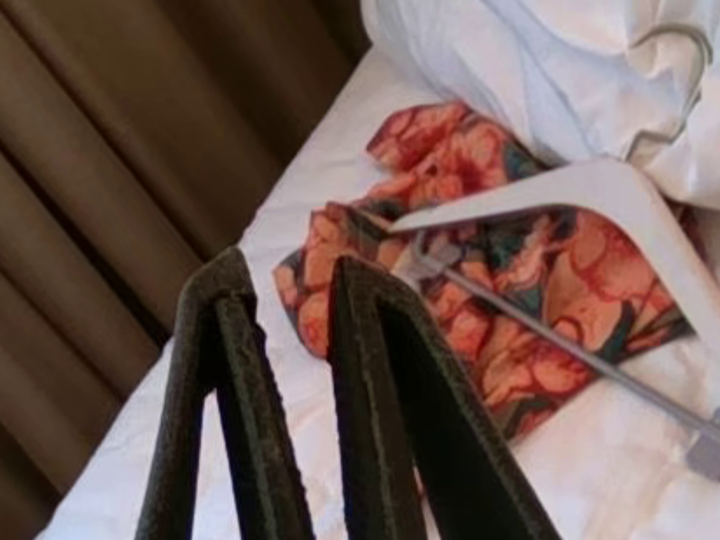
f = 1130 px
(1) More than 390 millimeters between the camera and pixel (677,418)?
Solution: yep
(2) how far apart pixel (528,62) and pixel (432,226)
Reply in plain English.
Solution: Somewhere around 154 millimeters.
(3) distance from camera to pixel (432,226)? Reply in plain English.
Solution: Roughly 974 millimeters from the viewpoint.
